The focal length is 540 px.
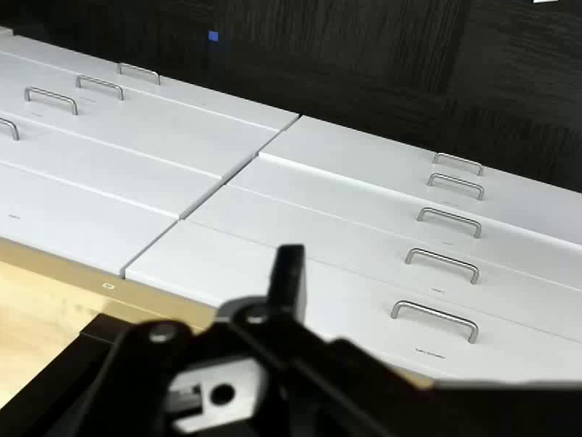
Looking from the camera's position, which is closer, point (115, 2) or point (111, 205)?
point (111, 205)

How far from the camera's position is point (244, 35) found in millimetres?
1418

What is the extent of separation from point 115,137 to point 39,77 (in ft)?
1.13

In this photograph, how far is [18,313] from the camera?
716mm

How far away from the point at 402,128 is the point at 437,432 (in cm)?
136.3

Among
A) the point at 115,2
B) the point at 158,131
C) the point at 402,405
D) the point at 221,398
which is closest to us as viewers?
the point at 402,405

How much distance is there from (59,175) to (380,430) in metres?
0.89

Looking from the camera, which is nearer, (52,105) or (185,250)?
(185,250)

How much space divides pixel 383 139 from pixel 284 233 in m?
0.53

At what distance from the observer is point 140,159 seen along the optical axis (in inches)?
38.53

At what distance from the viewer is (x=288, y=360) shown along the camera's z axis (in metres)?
0.10

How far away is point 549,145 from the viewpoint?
1271 millimetres

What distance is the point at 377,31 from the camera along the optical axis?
4.247 feet

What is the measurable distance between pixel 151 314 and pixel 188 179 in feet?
1.13

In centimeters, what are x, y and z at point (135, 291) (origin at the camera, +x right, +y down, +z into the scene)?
(-18.6, 8.8, 67.4)

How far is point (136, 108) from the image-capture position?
1.19 metres

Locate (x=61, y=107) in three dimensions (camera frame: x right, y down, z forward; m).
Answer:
(-0.454, -0.222, 1.128)

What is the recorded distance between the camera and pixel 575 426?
8.3cm

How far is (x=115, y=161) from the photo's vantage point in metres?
0.96

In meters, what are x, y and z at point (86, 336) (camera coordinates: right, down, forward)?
(-0.227, 0.133, 0.635)

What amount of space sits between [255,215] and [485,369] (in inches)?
16.45

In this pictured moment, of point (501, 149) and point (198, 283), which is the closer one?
point (198, 283)

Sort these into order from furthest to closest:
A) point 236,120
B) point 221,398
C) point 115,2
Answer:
point 115,2, point 236,120, point 221,398
